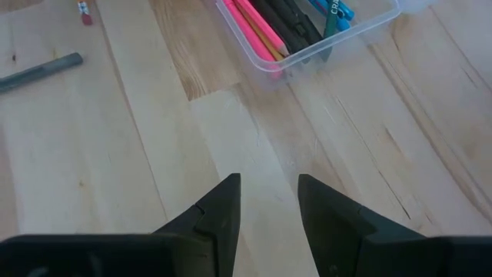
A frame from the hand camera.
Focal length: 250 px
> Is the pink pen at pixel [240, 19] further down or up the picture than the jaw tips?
Up
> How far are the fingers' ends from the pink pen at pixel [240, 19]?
About 6.0 inches
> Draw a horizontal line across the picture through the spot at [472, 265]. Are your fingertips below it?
No
